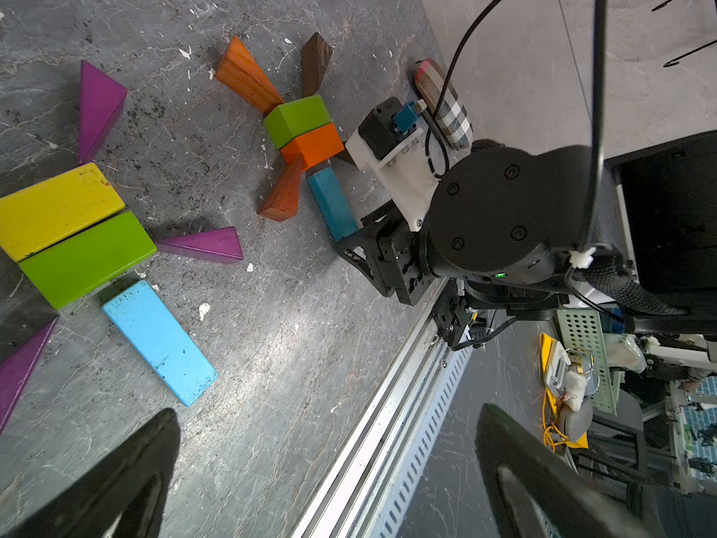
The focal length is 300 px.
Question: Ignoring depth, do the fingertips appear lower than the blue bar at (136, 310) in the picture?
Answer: Yes

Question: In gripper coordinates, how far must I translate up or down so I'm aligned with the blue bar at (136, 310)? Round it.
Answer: Down 3 cm

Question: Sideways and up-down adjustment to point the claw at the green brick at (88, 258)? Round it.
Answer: Left 14 cm, then up 1 cm

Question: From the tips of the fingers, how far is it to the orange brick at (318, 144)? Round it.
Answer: 26 cm

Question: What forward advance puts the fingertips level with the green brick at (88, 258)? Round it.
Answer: 9 cm

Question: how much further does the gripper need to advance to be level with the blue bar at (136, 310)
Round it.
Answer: 10 cm

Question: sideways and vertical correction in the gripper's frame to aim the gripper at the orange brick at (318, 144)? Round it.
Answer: Left 1 cm, then up 5 cm

